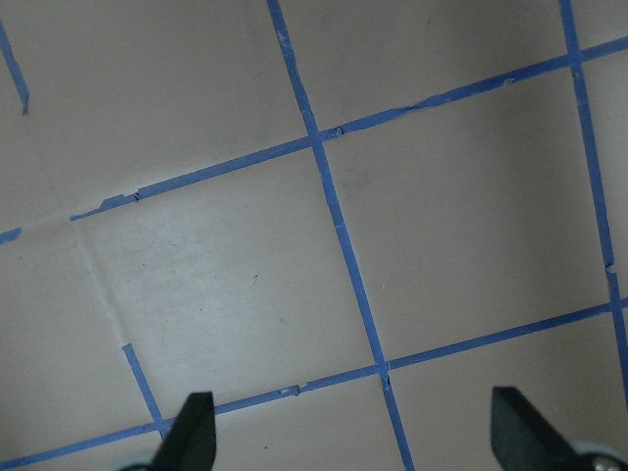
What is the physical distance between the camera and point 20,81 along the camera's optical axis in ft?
1.358

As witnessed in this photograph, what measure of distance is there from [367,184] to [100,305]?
0.294m

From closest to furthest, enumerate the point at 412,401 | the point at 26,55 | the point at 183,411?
the point at 183,411
the point at 26,55
the point at 412,401

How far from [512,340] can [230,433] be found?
1.022 ft

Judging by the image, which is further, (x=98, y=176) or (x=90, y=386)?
(x=90, y=386)

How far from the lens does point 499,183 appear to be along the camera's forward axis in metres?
0.423

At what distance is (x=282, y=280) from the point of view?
0.451 m

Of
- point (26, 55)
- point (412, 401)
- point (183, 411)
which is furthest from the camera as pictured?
point (412, 401)

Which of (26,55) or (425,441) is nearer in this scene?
(26,55)

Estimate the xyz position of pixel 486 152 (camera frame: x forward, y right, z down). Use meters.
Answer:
(0.416, 0.155, -0.076)

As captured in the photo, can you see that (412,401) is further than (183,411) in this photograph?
Yes

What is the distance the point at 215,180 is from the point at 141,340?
0.608 feet

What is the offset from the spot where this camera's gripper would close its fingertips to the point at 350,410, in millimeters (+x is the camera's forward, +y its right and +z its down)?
(322, 25, 127)

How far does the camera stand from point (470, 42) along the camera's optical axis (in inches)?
15.57

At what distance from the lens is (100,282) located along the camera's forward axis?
45.7cm

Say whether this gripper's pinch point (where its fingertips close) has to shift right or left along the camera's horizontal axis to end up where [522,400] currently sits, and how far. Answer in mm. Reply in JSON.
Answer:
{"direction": "right", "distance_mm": 48}

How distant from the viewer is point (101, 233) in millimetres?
445

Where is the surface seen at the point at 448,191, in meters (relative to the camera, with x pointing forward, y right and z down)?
(0.426, 0.124, -0.041)

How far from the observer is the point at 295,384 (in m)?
0.476

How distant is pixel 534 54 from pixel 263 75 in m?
0.237

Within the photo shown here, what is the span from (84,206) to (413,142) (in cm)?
31.8

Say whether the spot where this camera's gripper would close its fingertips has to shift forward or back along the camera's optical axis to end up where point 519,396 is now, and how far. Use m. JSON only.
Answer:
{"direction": "back", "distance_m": 0.025}

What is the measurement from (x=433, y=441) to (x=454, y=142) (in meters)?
0.313

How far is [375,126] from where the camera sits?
16.31 inches

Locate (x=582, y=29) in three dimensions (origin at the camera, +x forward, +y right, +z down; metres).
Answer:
(0.390, 0.229, -0.177)

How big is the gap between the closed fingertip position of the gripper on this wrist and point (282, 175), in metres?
0.293

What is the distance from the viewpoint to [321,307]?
45.6cm
